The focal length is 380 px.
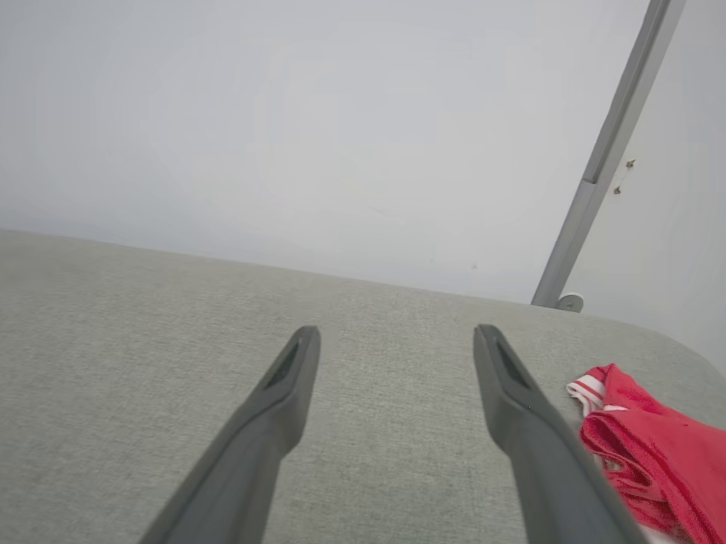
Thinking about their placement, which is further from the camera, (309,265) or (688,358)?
(309,265)

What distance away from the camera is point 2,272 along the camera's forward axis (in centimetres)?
35.1

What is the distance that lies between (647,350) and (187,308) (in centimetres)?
43.0

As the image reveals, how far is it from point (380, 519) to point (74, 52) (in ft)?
1.873

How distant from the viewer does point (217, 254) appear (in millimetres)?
576

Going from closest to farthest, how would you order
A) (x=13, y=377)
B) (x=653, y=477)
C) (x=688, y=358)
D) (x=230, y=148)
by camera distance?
(x=653, y=477), (x=13, y=377), (x=688, y=358), (x=230, y=148)

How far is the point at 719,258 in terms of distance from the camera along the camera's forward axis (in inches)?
21.63

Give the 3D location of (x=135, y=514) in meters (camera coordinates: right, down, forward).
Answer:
(-0.112, 0.120, 0.190)

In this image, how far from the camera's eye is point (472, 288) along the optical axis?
57.1 cm

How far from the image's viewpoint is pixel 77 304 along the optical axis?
317 millimetres

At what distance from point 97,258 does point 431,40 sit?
16.37 inches

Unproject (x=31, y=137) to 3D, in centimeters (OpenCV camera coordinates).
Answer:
(-43.9, -17.9, 51.1)

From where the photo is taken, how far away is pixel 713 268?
55.8 centimetres

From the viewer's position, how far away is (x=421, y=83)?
1.425ft

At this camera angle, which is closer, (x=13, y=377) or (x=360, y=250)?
(x=13, y=377)

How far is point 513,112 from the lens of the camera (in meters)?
0.442

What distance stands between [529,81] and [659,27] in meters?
0.166

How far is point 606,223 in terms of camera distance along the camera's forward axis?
54.1 cm

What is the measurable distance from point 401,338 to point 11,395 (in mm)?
261

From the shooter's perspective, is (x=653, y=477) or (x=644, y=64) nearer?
(x=653, y=477)

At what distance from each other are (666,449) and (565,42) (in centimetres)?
41.3

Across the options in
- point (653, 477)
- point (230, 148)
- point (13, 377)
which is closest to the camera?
point (653, 477)

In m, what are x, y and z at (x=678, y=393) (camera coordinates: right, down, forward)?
(0.268, 0.104, 0.301)
